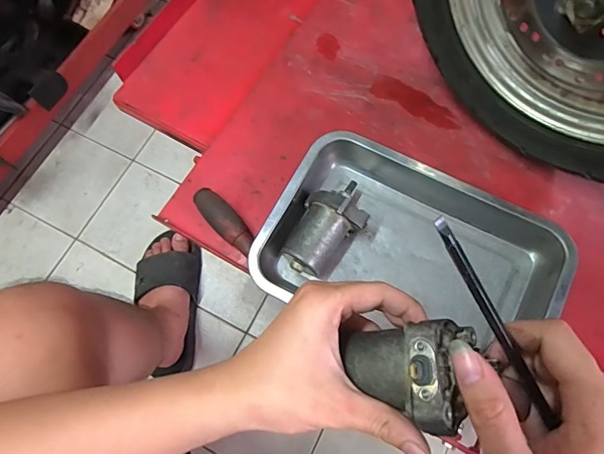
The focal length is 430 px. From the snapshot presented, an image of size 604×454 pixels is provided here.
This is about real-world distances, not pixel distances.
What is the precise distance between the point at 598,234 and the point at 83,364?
0.553 metres

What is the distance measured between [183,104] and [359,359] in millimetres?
447

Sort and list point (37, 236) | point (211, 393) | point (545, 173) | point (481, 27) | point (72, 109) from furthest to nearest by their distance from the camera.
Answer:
point (72, 109)
point (37, 236)
point (545, 173)
point (481, 27)
point (211, 393)

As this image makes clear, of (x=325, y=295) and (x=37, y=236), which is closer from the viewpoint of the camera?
(x=325, y=295)

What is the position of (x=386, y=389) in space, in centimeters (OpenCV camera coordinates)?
(4.9, 9.4, 24.9)

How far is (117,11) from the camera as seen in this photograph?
92.5cm

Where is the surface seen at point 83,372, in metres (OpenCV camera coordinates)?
(-0.166, 0.110, 0.325)

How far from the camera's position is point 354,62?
59.3 centimetres

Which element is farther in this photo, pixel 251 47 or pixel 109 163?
pixel 109 163

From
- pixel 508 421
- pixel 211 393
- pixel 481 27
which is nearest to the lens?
pixel 508 421

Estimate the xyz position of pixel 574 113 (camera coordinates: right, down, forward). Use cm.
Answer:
(28.9, -12.1, 45.4)

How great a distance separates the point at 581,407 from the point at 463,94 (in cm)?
40.6

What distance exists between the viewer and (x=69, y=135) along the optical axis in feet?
3.134

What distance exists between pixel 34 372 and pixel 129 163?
68.2 cm

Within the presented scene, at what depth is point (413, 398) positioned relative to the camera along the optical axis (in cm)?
22.8

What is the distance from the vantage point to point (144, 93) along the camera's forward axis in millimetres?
591

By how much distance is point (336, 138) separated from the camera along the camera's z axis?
0.498 m

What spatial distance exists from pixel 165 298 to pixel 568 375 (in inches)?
24.93

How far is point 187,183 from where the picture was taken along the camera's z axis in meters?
0.532

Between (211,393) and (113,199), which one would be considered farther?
(113,199)

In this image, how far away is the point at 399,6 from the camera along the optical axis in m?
0.613

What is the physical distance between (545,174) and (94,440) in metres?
0.549

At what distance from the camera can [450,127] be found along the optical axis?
0.557 meters
